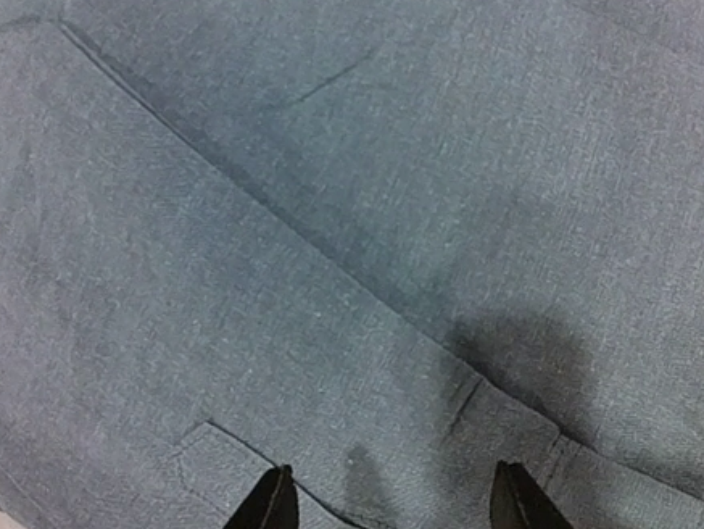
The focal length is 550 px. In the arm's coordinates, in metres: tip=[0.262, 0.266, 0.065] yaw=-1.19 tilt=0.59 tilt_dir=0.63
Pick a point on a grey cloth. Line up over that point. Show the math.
Grey cloth: pixel (387, 158)
Spot straight below the gripper: (422, 430)
Offset right in the picture ~ -0.008 m
Offset up in the picture ~ 0.074 m
Picture right, in the arm's axes = (cos(yaw), sin(yaw)) = (cos(-1.19), sin(-1.19)) = (0.372, -0.928)
Picture up, in the arm's axes = (-sin(yaw), cos(yaw)) = (0.928, 0.372)
Move = offset right * picture right + offset up * picture up = -0.008 * (0.372, -0.928) + 0.074 * (0.928, 0.372) = (0.066, 0.035) m
Target = tip + move = (0.262, 0.266) + (0.066, 0.035) = (0.328, 0.301) m
Distance to move = sqrt(0.066**2 + 0.035**2) = 0.075 m
Lined up before moving (within 0.02 m)? 0.075 >= 0.02, so no
